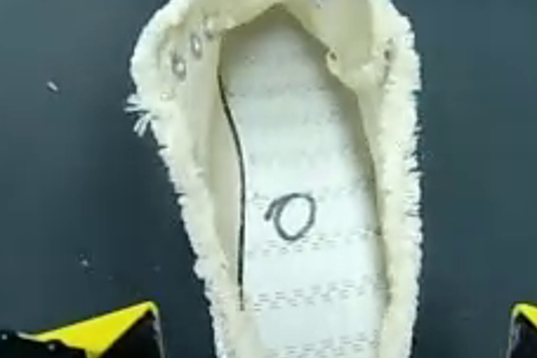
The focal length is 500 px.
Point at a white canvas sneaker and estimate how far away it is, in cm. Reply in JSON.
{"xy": [314, 227], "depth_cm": 21.2}
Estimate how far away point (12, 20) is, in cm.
31.2
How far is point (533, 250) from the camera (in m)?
0.228
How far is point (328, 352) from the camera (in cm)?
17.7
